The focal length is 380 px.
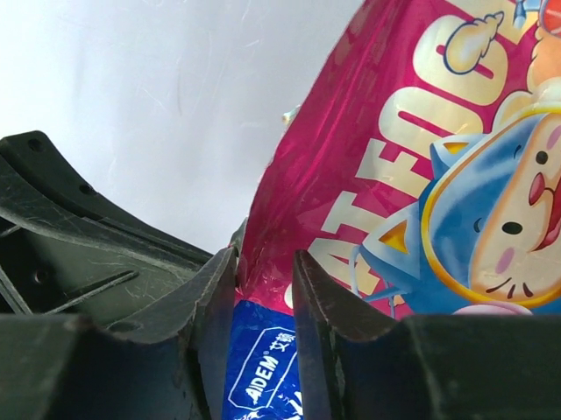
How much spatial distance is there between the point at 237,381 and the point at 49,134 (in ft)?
1.410

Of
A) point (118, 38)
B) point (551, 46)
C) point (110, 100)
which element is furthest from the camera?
point (110, 100)

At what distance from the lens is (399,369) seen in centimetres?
3.6

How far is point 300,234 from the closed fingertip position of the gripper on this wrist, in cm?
1.7

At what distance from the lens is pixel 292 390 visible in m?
0.199

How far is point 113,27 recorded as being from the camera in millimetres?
420

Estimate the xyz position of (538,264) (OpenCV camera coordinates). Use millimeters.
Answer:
(100, 21, 149)

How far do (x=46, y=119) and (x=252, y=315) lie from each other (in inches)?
16.84

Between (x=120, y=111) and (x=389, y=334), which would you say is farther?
(x=120, y=111)

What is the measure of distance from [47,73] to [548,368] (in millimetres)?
518

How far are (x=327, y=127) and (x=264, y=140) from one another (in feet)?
1.597

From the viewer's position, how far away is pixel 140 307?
162 mm

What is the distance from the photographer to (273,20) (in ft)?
1.579

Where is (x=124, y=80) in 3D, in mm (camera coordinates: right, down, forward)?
(-193, -160, 463)

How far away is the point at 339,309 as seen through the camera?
8.4 cm

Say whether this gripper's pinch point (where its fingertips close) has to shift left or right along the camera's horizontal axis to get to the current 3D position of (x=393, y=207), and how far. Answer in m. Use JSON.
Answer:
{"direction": "right", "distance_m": 0.049}

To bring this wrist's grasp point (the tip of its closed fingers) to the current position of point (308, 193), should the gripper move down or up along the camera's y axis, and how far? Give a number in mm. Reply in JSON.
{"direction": "up", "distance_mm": 23}

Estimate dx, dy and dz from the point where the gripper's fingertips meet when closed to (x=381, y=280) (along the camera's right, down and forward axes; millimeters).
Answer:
(49, 12, 8)

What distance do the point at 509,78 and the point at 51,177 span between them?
184mm

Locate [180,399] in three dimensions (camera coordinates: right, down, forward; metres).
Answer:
(-0.017, 0.031, 0.061)

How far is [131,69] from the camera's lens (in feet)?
1.499

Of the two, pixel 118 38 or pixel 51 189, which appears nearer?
pixel 51 189

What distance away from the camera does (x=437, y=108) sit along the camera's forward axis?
0.121 m

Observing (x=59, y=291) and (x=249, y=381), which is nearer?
(x=59, y=291)

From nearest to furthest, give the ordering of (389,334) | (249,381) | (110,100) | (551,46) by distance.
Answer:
(389,334) < (551,46) < (249,381) < (110,100)

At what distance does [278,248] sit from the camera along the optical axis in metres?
0.150

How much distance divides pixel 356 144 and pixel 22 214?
0.133 m
